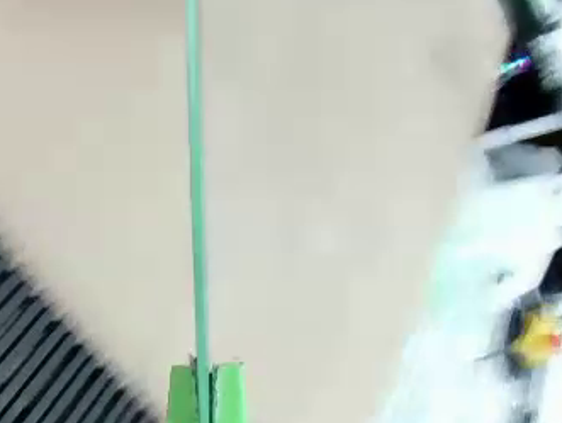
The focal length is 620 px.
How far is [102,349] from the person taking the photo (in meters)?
0.298

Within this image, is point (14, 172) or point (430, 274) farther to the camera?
point (430, 274)

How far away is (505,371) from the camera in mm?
1010

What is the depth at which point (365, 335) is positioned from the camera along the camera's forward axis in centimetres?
47.1

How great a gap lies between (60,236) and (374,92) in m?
0.348

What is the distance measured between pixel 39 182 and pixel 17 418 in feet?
0.387

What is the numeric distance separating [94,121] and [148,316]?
0.111 meters

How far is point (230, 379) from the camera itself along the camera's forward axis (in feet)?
0.429

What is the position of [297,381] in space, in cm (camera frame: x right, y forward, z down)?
(1.3, 40.3, 11.4)

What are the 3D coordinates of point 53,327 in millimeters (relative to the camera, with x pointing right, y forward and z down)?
(-102, 260, 52)

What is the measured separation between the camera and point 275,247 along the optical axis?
413 millimetres

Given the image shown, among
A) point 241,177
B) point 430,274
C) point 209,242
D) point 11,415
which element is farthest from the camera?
point 430,274

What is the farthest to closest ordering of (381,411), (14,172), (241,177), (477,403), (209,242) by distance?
1. (477,403)
2. (381,411)
3. (241,177)
4. (209,242)
5. (14,172)

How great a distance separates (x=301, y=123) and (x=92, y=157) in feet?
0.624

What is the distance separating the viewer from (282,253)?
0.417 metres

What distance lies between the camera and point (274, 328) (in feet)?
1.302

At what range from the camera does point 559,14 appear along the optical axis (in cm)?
178.0

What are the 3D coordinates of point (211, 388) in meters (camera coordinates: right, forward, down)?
(-0.015, 0.128, 0.038)

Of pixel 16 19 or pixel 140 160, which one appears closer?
pixel 16 19

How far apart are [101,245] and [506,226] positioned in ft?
2.416

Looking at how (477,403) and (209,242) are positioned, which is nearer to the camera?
(209,242)

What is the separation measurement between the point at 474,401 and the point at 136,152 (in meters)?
0.755

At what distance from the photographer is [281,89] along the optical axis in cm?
45.3
